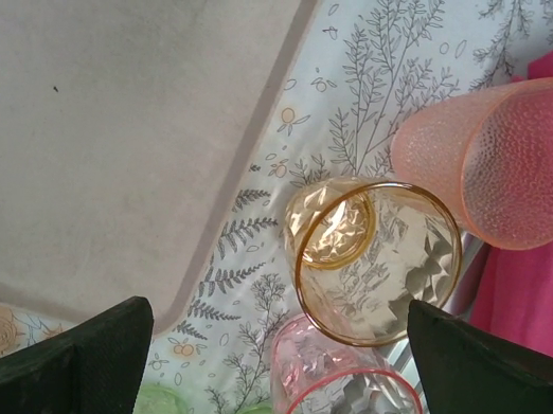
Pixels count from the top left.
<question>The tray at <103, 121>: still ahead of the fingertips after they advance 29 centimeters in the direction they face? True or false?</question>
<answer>False</answer>
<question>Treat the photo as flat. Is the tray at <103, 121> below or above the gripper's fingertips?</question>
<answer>Above</answer>
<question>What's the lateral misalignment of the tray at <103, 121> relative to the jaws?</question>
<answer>10.0 centimeters left</answer>
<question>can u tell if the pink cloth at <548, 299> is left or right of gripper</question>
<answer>Right</answer>
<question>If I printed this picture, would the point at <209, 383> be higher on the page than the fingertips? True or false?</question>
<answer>False</answer>
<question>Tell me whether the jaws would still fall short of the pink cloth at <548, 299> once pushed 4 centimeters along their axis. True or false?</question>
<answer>True</answer>
